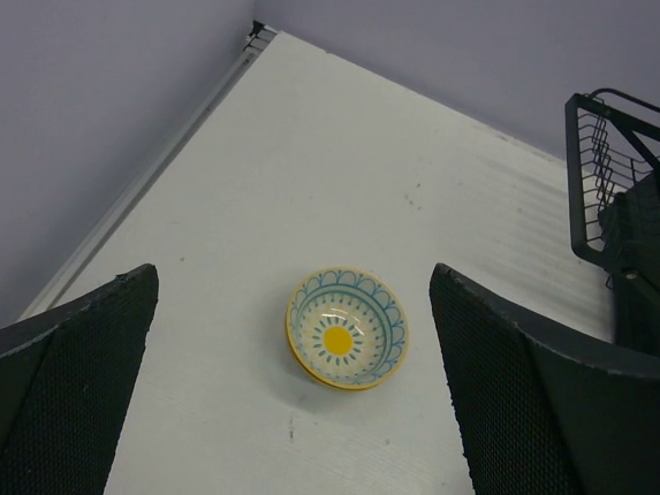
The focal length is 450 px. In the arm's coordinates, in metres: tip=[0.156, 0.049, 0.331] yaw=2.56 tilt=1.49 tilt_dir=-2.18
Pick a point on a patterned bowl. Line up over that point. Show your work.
Patterned bowl: at (346, 321)
Spot straight below the gripper: (219, 459)
Offset right in the picture ~ 0.116 m
Offset up in the picture ~ 0.133 m
Picture right, in the arm's axes = (cos(yaw), sin(yaw)) = (cos(2.56), sin(2.56)) = (-0.836, 0.549)
Picture up, in the arm's axes = (-sin(yaw), cos(yaw)) = (-0.549, -0.836)
Move = offset right * picture right + offset up * picture up = 0.116 * (-0.836, 0.549) + 0.133 * (-0.549, -0.836) = (-0.170, -0.048) m
Target = tip + move = (0.156, 0.049) + (-0.170, -0.048) = (-0.014, 0.001) m
Length of the move = sqrt((-0.170)**2 + (-0.048)**2) = 0.177 m
Already lined up (within 0.02 m)? 0.177 >= 0.02, so no
